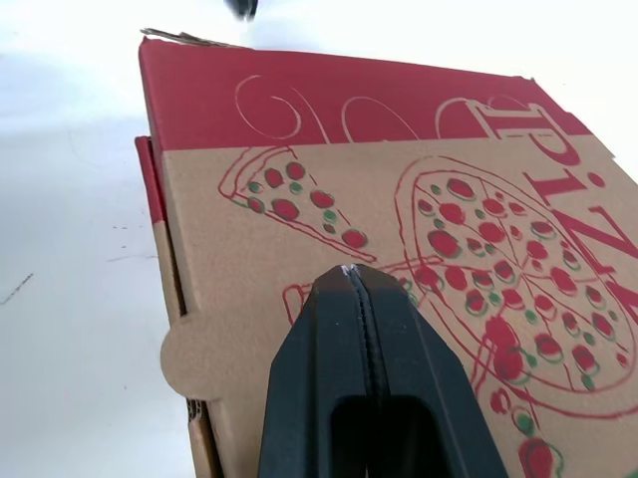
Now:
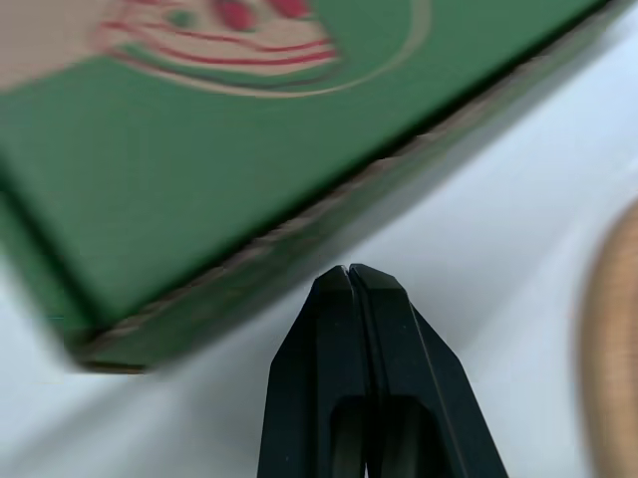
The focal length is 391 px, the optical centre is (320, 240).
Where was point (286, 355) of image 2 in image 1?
on the gripper
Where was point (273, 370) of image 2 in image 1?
on the gripper
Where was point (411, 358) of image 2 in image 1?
on the gripper
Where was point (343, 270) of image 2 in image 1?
on the gripper
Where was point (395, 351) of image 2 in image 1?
on the gripper
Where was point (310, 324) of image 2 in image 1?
on the gripper
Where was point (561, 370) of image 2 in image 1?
out of view
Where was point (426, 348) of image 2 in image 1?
on the gripper
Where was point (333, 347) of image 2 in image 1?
on the gripper
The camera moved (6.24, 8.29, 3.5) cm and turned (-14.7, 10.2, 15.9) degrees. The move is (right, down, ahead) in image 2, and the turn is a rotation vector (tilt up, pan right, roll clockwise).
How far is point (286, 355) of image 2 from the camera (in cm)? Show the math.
In image 1: it moves with the camera, so can't triangulate
Estimated depth: about 6.7 cm
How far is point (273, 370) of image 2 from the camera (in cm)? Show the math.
In image 1: it moves with the camera, so can't triangulate
Estimated depth: about 6.4 cm
